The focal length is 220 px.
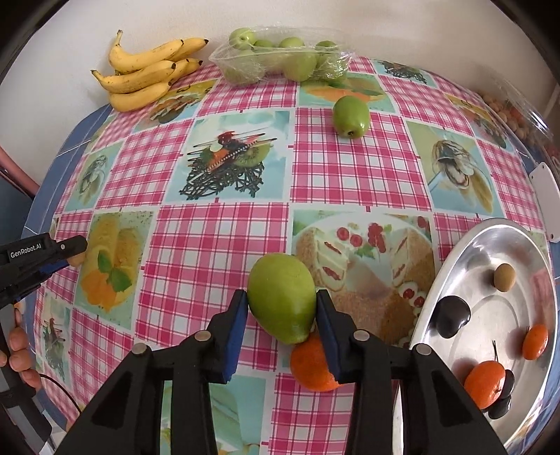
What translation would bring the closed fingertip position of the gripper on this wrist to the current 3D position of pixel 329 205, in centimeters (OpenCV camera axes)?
(3.7, -6.3, 3.1)

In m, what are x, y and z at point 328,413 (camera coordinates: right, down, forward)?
(0.033, 0.118, 0.108)

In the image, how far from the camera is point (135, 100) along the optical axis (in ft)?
0.834

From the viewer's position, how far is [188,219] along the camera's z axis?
0.172m

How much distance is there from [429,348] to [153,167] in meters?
0.277

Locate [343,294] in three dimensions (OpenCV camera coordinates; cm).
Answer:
(4.3, 3.6, 13.7)

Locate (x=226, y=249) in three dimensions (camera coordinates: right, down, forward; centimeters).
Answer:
(-4.0, 0.7, 15.8)

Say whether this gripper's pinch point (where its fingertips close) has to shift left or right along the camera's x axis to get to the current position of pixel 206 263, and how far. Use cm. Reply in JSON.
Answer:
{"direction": "left", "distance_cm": 5.6}

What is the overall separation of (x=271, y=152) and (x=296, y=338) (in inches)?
6.15

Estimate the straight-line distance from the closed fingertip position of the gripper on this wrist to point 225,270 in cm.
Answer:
4.9

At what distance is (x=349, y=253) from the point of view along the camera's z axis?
0.146 metres

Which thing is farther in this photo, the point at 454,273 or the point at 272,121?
the point at 272,121

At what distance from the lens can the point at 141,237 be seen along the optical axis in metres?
0.173

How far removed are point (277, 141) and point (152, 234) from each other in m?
0.145

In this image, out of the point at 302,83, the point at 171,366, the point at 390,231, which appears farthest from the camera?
the point at 302,83

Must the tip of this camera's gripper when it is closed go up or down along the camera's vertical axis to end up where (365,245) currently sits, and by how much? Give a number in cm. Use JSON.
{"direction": "up", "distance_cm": 3.3}

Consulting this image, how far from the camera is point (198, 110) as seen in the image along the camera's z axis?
8.98 inches

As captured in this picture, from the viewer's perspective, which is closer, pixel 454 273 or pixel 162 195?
pixel 454 273

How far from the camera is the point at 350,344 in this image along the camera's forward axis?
0.075 meters

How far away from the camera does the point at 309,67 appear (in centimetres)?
19.7

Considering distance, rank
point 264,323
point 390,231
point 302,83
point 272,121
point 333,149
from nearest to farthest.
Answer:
point 264,323, point 390,231, point 333,149, point 272,121, point 302,83

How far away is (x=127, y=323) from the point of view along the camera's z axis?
14.5 cm

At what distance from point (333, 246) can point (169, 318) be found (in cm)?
13.6

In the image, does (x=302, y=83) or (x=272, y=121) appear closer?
(x=272, y=121)

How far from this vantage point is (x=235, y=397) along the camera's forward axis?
119 millimetres

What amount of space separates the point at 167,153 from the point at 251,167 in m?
0.110

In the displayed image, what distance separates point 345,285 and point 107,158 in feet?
1.175
